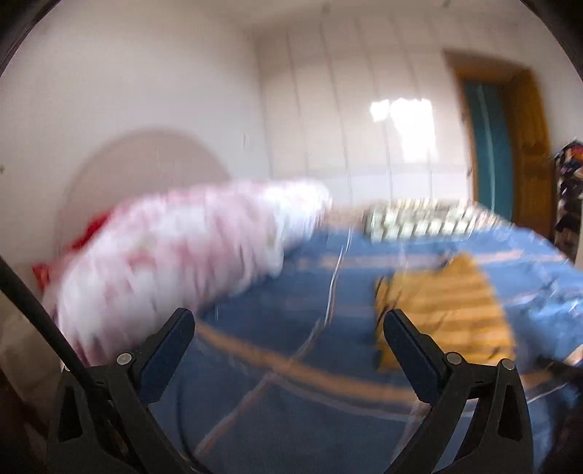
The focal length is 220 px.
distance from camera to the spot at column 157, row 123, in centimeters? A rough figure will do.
107 cm
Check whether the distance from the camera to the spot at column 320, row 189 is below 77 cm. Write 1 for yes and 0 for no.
0
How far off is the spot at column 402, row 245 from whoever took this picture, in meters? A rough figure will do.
0.65 m
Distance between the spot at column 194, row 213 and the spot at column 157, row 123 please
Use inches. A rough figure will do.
45 in
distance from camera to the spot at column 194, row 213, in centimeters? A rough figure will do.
43 cm
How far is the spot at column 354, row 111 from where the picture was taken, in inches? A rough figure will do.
74 in
